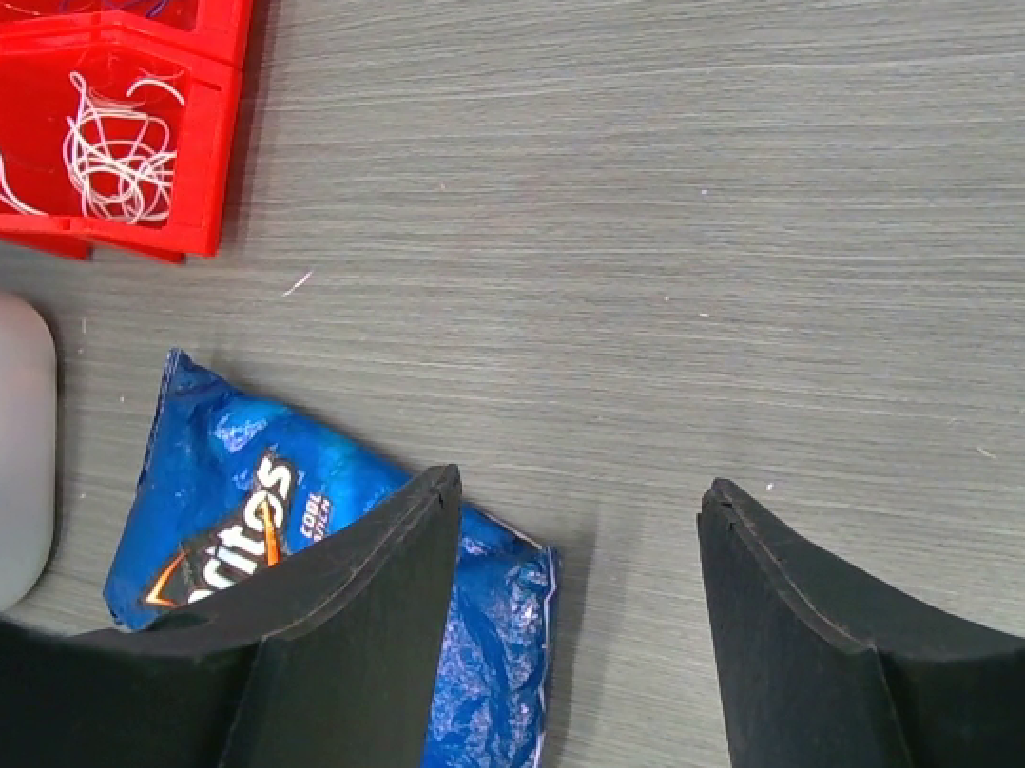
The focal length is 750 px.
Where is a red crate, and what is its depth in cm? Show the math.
Pixel: (27, 96)
Edge pixels: (105, 243), (110, 33)
Apparent span = √((110 - 105)² + (243 - 33)²) = 210 px
Physical span ≈ 12.5 cm
Depth = focal length × physical span / apparent span = 750 × 12.5 / 210 = 44.6 cm
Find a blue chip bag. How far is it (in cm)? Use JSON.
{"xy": [248, 481], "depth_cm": 42.8}
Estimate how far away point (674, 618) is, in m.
0.365
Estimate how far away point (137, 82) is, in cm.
46.7
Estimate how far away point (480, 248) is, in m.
0.419
